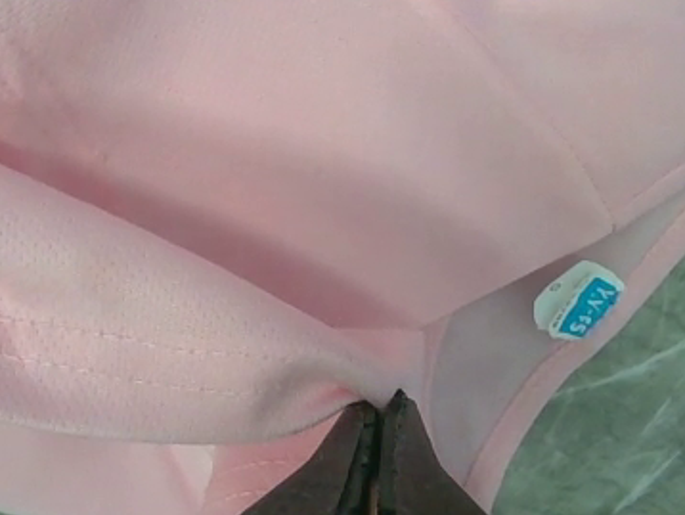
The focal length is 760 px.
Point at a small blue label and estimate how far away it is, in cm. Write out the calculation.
Position in the image: (592, 305)
Edges: (565, 334), (611, 283)
Size in pixels = sqrt((611 - 565)**2 + (334 - 283)**2) = 69 px
True size ~ 2.0 cm
Distance from the camera = focal length * true size / size in pixels = 760 * 2.0 / 69 = 22.0 cm
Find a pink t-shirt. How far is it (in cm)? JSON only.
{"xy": [175, 161], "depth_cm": 17.9}
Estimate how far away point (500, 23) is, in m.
0.181
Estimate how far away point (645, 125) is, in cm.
19.5
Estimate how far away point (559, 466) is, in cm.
26.0
